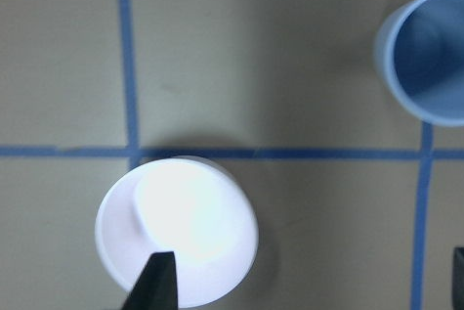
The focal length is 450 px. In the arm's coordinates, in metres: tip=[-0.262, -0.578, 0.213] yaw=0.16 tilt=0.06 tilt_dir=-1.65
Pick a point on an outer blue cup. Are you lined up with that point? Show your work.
Outer blue cup: at (452, 50)
Going straight down, the gripper lands at: (295, 124)
Gap right in the image ≈ 0.117 m
Gap up in the image ≈ 0.060 m
Image right, in the arm's axes = (cos(yaw), sin(yaw)) = (cos(0.16), sin(0.16)) = (0.987, 0.159)
Image up, in the arm's axes = (-sin(yaw), cos(yaw)) = (-0.159, 0.987)
Move = gap right × image right + gap up × image up = 0.117 × (0.987, 0.159) + 0.060 × (-0.159, 0.987) = (0.106, 0.078) m
New position = tip + move = (-0.262, -0.578) + (0.106, 0.078) = (-0.156, -0.500) m
Distance to move = √(0.106² + 0.078²) = 0.132 m
Lined up (within 0.02 m)? 0.132 ≥ 0.02, so no
